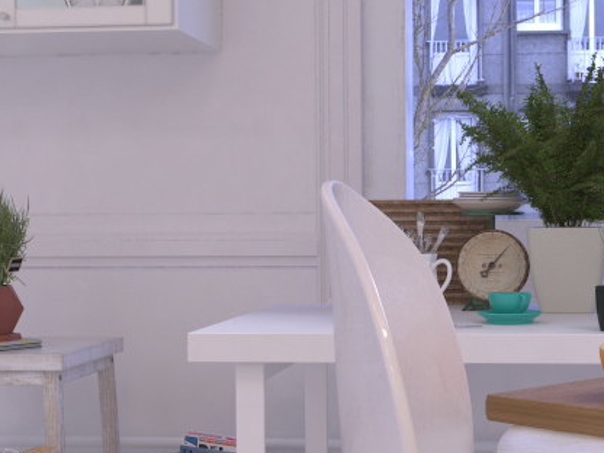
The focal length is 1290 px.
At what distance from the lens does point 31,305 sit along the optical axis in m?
3.37

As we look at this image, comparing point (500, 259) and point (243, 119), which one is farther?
point (243, 119)

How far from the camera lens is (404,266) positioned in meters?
1.09

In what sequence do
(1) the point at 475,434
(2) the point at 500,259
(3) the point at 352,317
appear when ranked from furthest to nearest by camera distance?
(1) the point at 475,434 > (2) the point at 500,259 > (3) the point at 352,317

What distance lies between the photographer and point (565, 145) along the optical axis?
2520 millimetres

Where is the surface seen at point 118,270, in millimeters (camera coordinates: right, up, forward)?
(-463, -113, 3321)

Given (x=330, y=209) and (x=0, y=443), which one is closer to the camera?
(x=330, y=209)

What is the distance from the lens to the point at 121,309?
3.32 metres

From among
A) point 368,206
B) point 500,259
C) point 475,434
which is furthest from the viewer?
point 475,434

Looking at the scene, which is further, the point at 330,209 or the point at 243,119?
the point at 243,119

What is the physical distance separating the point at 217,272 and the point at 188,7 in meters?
0.69

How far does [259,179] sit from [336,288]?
2.40 m

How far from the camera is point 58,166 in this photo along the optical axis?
335cm

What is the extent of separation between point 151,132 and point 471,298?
3.16 ft

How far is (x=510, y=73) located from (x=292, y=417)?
3592mm

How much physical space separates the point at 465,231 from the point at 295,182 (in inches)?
21.7

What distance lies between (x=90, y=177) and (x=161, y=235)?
0.24m

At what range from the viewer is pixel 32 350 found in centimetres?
282

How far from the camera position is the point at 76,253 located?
3.32 metres

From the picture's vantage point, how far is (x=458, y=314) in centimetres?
258

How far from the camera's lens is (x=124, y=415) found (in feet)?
10.9

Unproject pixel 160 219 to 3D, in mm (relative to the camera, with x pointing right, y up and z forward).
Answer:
(-355, 16, 3295)

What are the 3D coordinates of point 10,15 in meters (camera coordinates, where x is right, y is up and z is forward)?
(-0.65, 0.47, 2.95)
